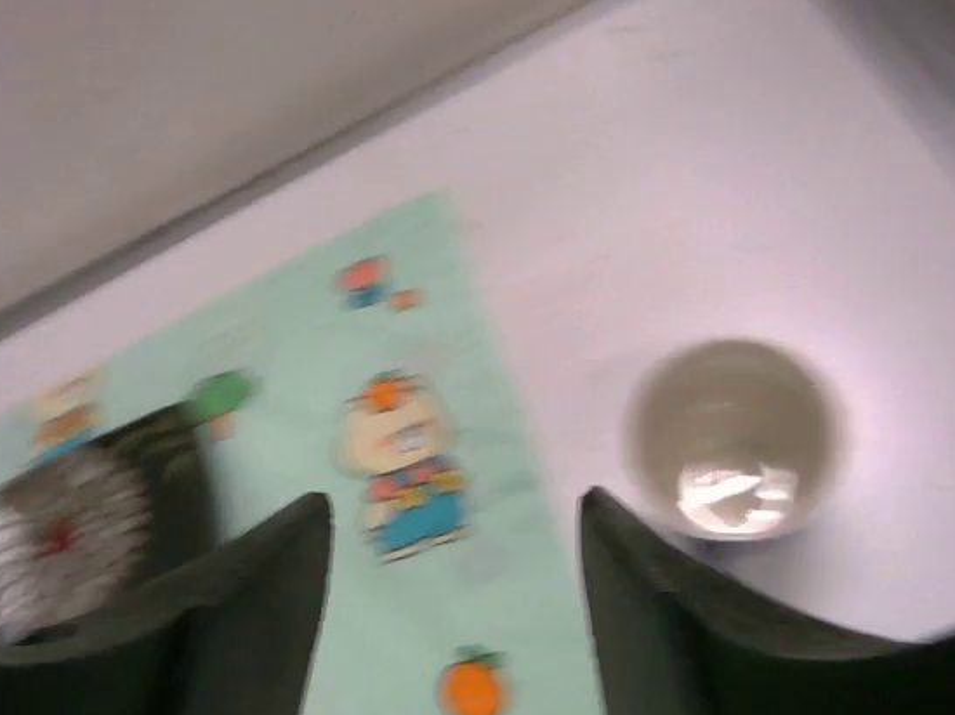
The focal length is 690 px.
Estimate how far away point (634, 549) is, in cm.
10.7
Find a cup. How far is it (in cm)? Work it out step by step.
Pixel: (735, 426)
Edge pixels: (627, 440), (841, 440)
Apparent span = 841 − 627 = 214 px
Actual span ≈ 7.7 cm
Depth = focal length × actual span ÷ apparent span = 690 × 7.7 ÷ 214 = 24.8 cm
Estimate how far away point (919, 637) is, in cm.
30.1
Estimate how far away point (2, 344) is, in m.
0.59
